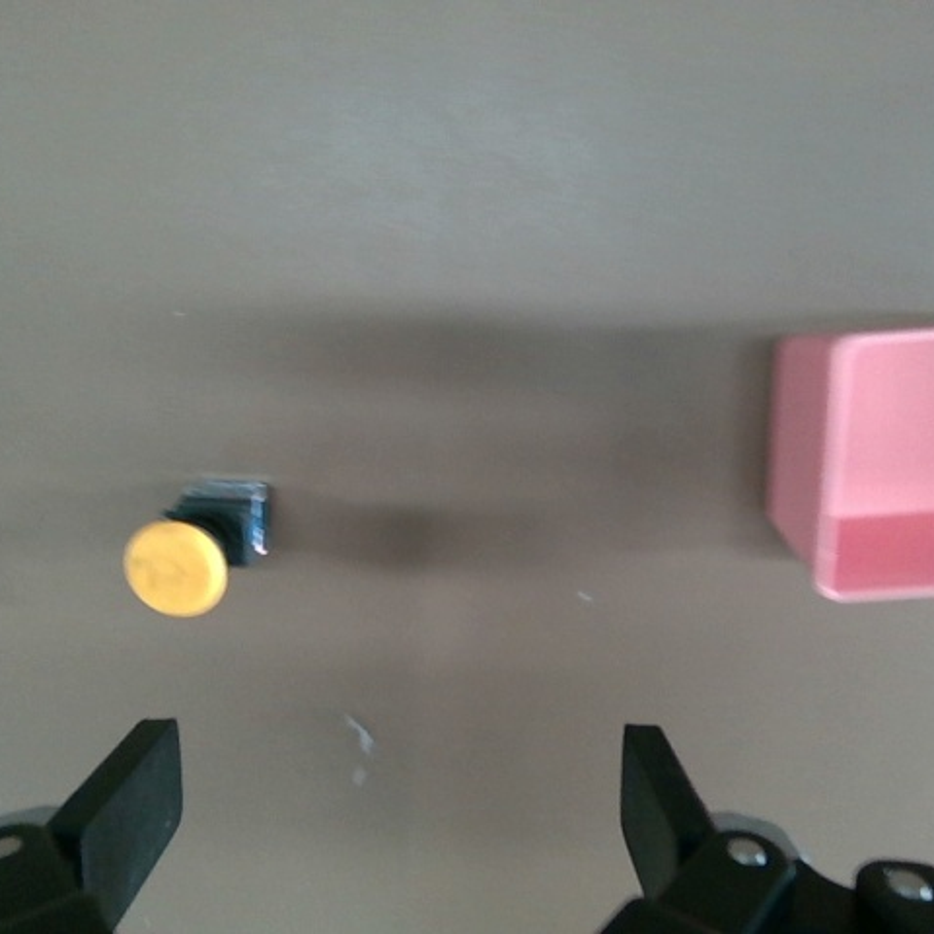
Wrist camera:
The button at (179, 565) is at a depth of 12 in.
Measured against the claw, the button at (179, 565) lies left.
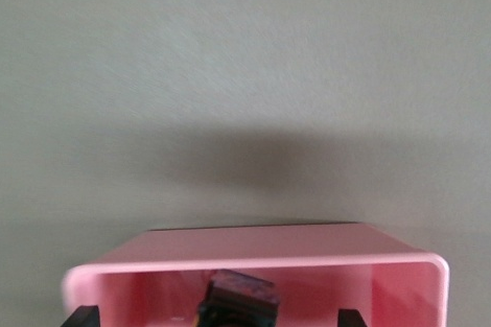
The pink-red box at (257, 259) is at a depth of 6 in.
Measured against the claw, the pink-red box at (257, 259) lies right.
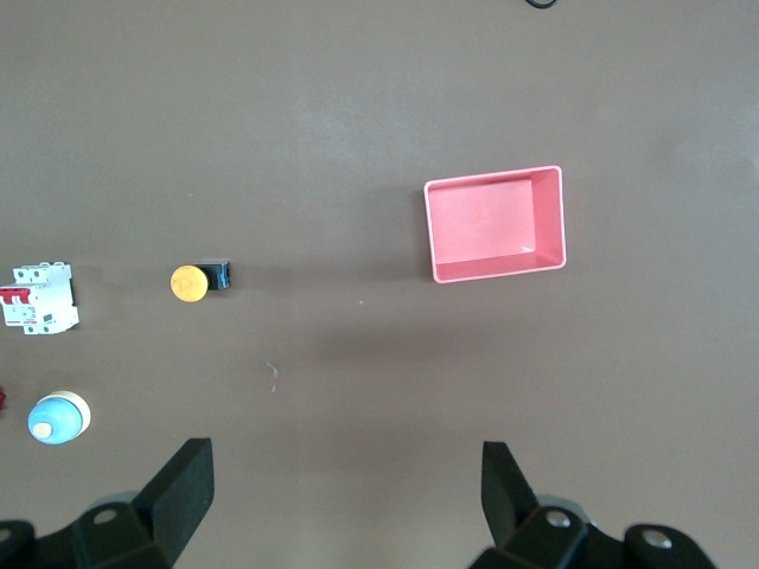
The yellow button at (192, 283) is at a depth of 19 in.
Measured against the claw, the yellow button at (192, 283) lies left.
